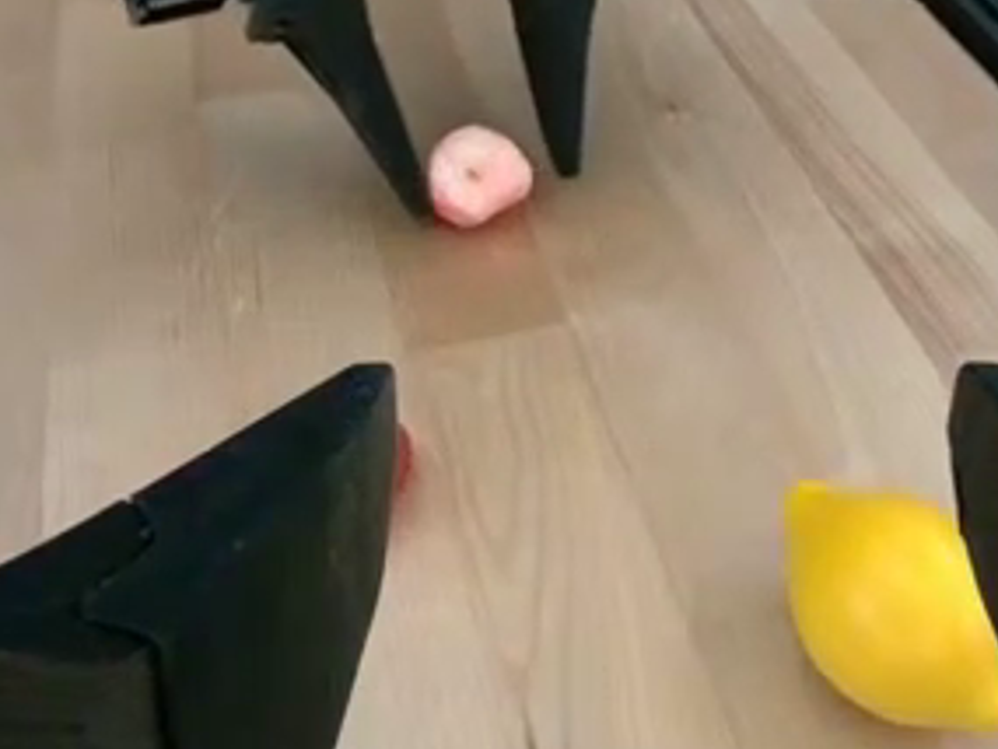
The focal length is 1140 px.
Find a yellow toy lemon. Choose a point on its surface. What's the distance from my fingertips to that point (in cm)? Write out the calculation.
Where the fingertips would meet: at (662, 423), depth ~ 11.0 cm
Yellow toy lemon: at (884, 596), depth ~ 22.6 cm
Ahead = object depth - fingertip depth = 22.6 - 11.0 = 11.6 cm
Right of the fingertips ~ 5.5 cm
Down from the fingertips ~ 5.5 cm
Straight-line distance = sqrt(ahead**2 + right**2 + down**2) = sqrt(11.6**2 + 5.5**2 + 5.5**2) = 14.0 cm
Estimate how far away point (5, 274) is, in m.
0.33
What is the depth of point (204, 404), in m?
0.30
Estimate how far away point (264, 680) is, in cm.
7.9
